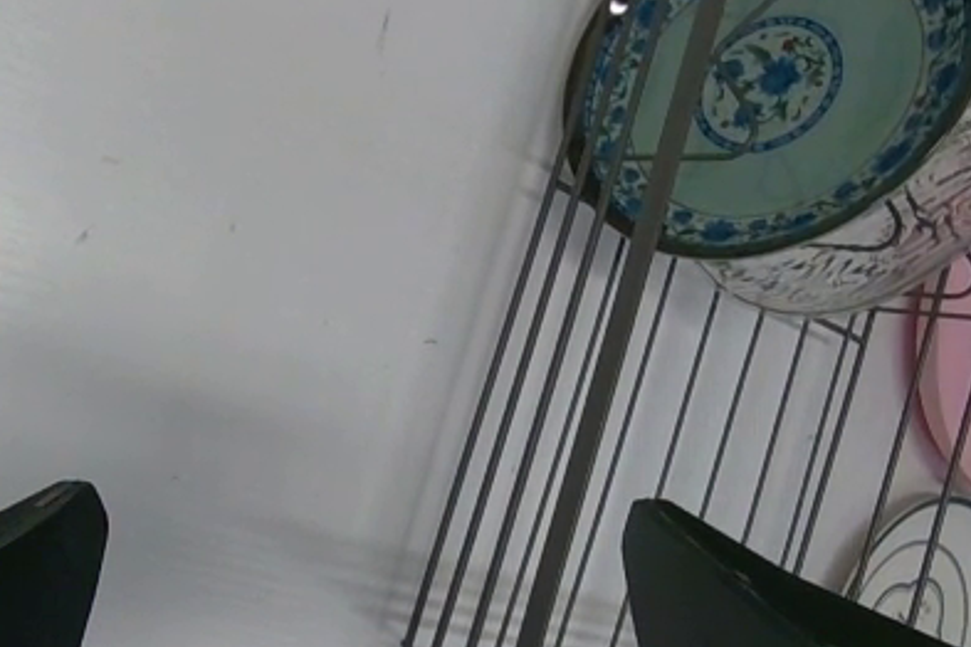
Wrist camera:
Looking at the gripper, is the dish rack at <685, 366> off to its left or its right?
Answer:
Right
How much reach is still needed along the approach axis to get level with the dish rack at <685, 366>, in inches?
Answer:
About 8.5 in
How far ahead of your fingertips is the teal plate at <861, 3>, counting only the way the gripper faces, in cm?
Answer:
About 24.2 cm
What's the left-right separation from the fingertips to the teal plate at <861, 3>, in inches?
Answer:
Right: 6.6 in
